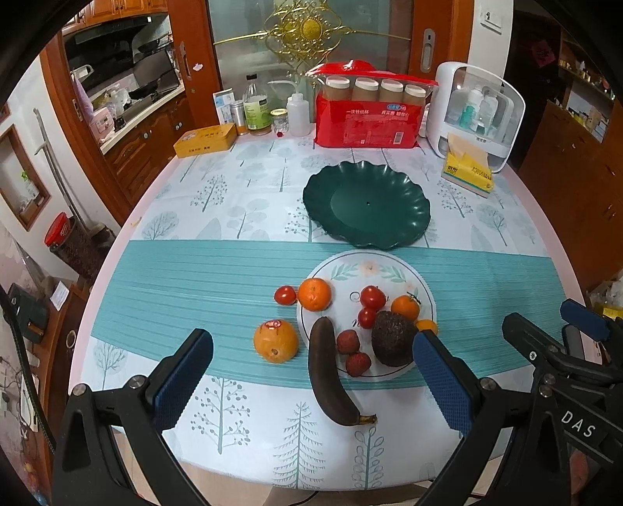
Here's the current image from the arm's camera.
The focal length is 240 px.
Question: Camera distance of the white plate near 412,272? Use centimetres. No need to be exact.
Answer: 36 cm

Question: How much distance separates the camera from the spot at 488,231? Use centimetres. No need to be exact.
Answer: 40 cm

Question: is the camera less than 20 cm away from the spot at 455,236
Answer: no

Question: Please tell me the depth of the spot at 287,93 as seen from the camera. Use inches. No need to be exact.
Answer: 22 in

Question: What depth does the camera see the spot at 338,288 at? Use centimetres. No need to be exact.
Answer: 35 cm

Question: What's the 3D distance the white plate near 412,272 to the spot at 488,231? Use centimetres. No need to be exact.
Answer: 24 cm

